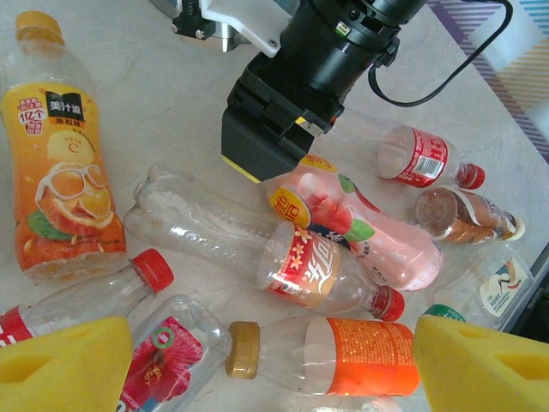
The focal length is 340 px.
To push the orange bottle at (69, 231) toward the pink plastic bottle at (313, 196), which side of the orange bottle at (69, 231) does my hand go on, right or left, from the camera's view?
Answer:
Left
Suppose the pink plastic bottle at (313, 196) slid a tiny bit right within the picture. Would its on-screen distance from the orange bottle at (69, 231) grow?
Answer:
Yes
